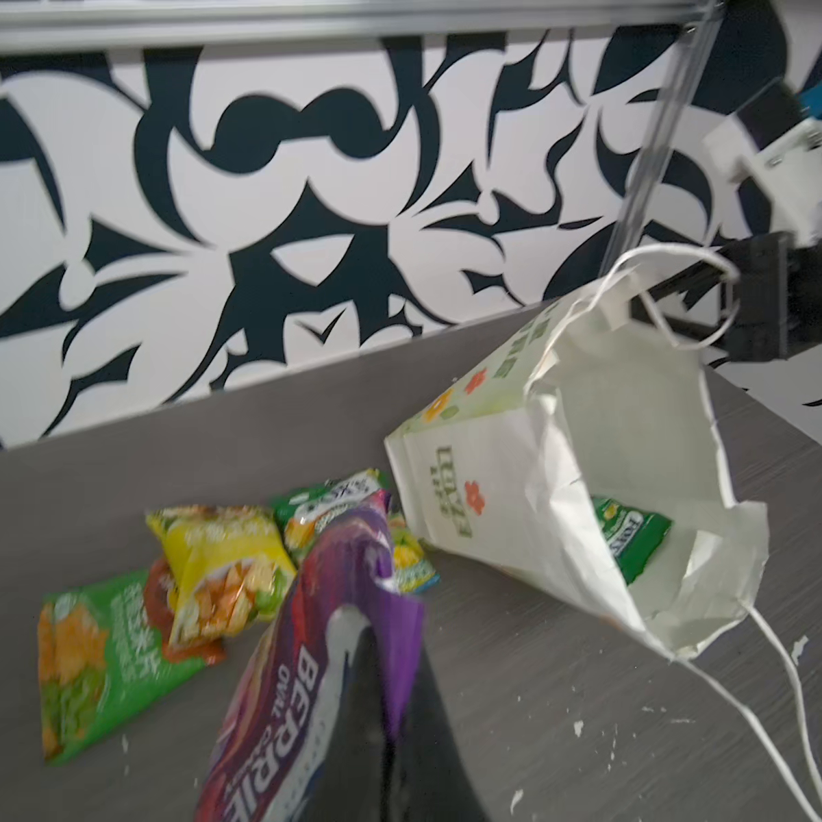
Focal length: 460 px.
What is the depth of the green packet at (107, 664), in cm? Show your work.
Physical size ≈ 12.7 cm
Edges: (61, 593), (138, 711)
Size in the image = √((138 - 61)² + (711 - 593)²) = 141 px
Distance from the camera = focal length · physical size / size in the image = 460 · 12.7 / 141 = 41.4 cm
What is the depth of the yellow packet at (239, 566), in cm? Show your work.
Physical size ≈ 9.8 cm
Edges: (175, 578), (288, 557)
Size in the image = √((288 - 175)² + (578 - 557)²) = 115 px
Distance from the camera = focal length · physical size / size in the image = 460 · 9.8 / 115 = 39.2 cm
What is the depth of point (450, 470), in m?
0.39
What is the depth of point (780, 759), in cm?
36.5
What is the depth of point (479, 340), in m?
0.77
